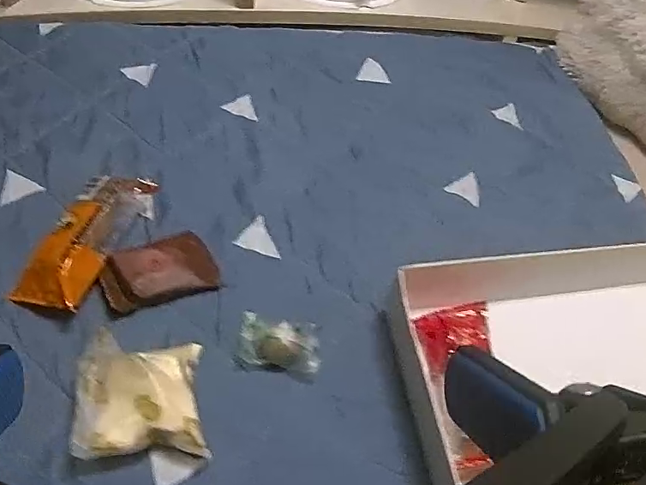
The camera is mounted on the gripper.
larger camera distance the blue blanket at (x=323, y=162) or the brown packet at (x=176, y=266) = the blue blanket
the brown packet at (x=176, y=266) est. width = 5 cm
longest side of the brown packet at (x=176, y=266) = 9 cm
